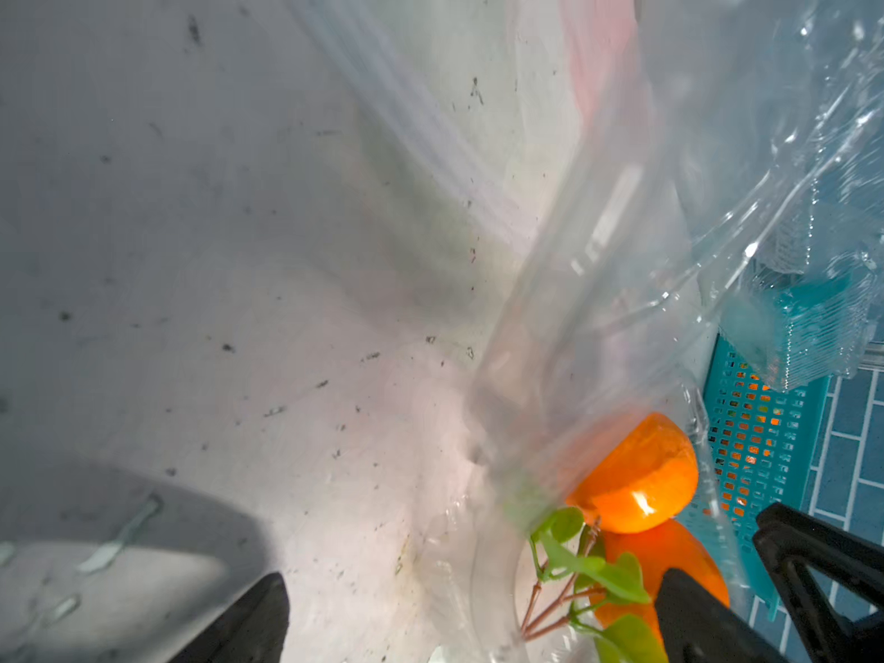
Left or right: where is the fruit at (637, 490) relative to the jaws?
Right
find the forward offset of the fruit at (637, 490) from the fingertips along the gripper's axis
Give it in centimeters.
5.3 centimeters
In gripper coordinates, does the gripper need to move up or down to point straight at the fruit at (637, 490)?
Down
